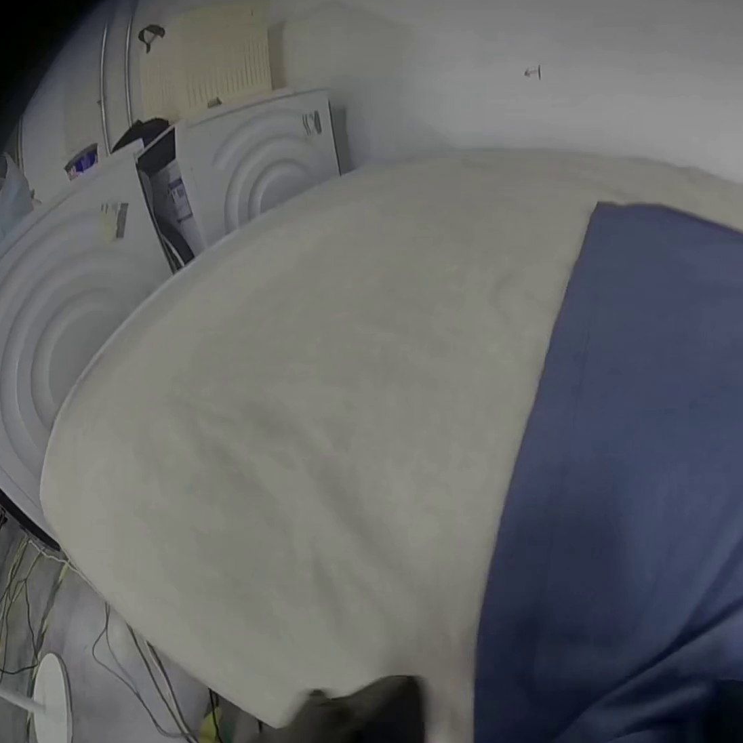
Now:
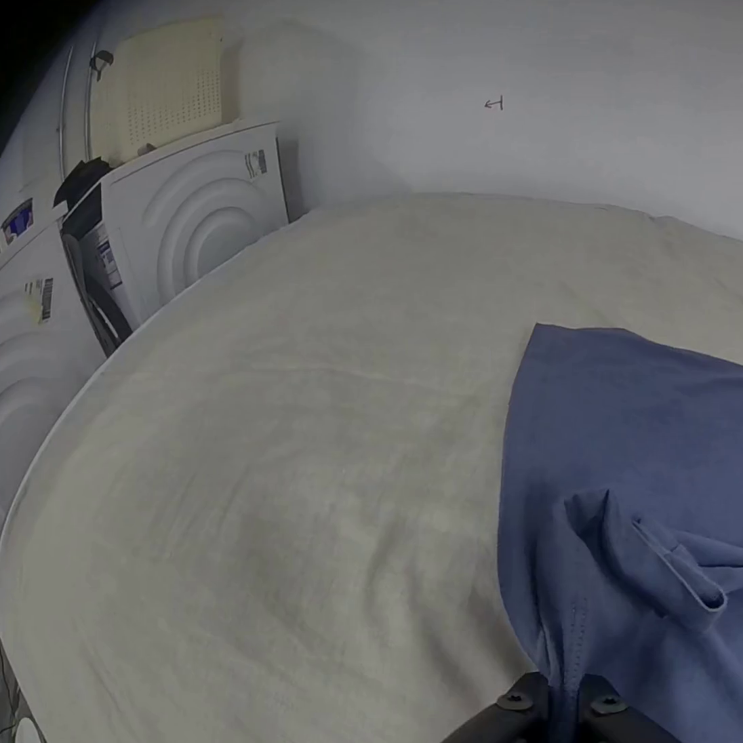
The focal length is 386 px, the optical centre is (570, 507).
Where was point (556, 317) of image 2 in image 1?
[612, 199]
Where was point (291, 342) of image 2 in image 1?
[396, 215]
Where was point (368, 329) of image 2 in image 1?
[463, 205]
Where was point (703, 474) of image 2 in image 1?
[731, 272]
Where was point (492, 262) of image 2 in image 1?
[552, 179]
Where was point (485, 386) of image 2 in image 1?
[566, 226]
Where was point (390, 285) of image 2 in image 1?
[471, 188]
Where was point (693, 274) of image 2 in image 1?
[715, 196]
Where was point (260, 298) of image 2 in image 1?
[350, 203]
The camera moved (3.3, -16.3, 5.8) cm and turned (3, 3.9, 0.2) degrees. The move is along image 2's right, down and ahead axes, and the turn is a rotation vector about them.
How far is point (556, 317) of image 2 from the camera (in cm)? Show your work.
Match in image 1: (612, 199)
Lens distortion: too large to triangulate
Depth by eye ≈ 31.9 cm
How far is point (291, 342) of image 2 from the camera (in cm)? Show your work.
Match in image 1: (396, 215)
Lens distortion: too large to triangulate
Depth by eye ≈ 27.2 cm
